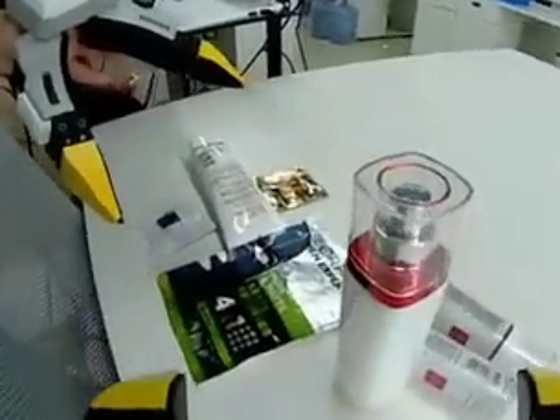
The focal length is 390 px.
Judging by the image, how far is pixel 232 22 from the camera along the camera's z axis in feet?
1.983

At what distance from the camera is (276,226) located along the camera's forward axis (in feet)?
1.168

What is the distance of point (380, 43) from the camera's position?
355.9 cm

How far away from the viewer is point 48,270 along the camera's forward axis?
12.96 inches

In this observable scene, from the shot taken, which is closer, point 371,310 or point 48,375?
point 371,310

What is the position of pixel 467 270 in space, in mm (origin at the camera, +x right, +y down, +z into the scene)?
(161, 54, 306)

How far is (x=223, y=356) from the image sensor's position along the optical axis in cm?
26.0

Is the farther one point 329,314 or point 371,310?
point 329,314

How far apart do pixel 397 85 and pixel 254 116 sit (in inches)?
10.96

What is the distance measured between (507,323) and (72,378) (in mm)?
331

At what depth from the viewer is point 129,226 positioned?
0.381 metres

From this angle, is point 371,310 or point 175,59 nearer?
point 371,310

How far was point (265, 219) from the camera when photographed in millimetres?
360

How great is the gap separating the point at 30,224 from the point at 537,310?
1.566 ft

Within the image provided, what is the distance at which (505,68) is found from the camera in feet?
2.534

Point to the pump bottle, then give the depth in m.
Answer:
[388, 288], 0.145 m

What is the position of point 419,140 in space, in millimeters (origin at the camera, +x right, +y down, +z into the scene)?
(186, -95, 491)

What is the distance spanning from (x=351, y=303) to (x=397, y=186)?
0.062 metres
